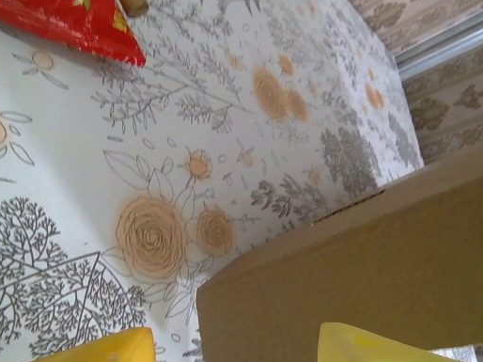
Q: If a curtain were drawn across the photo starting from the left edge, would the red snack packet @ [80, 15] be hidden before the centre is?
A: yes
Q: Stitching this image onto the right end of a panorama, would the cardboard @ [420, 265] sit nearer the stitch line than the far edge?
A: no
